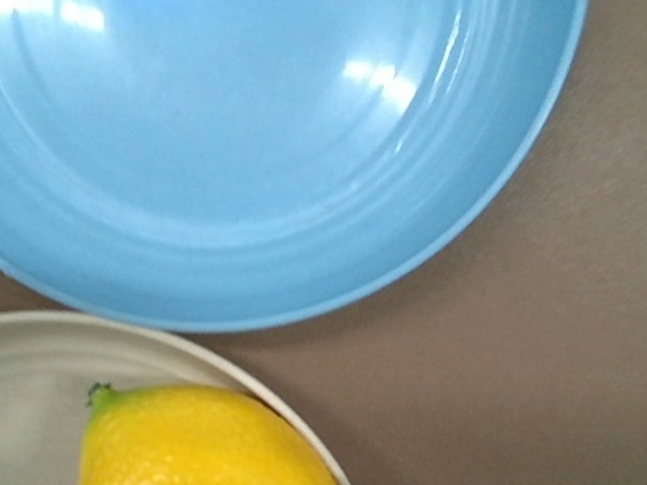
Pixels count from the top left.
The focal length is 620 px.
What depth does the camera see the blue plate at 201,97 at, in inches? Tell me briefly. Along the camera's viewing axis, the blue plate at 201,97 is 7.3 inches out.
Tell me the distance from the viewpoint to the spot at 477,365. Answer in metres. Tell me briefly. The spot at 477,365 has a depth from the camera of 0.199 metres.
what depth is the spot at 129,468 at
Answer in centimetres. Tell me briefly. Along the camera's viewing axis, the spot at 129,468 is 14.1 centimetres out.
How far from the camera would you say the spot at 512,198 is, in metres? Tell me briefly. From the lens, the spot at 512,198 is about 0.199 metres away.
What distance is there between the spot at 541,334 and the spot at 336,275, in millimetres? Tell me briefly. The distance of the spot at 541,334 from the spot at 336,275 is about 72 millimetres.
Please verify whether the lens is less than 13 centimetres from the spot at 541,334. no
